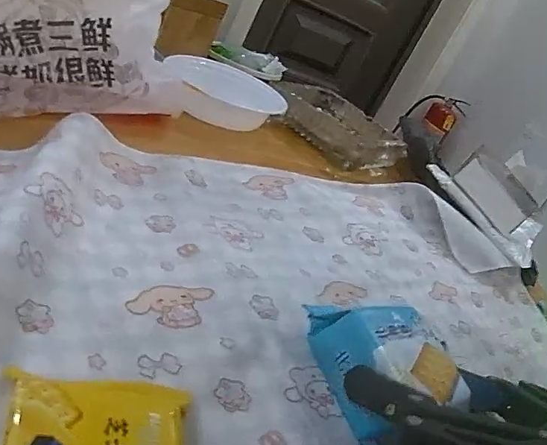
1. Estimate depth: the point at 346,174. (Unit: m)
0.513 meters
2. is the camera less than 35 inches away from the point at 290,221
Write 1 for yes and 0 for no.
1
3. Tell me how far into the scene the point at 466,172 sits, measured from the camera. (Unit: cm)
51.2 centimeters
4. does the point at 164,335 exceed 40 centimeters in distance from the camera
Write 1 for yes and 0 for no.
0
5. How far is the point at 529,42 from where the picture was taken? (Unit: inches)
69.3 inches
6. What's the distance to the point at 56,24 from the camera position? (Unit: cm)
26.8 centimeters
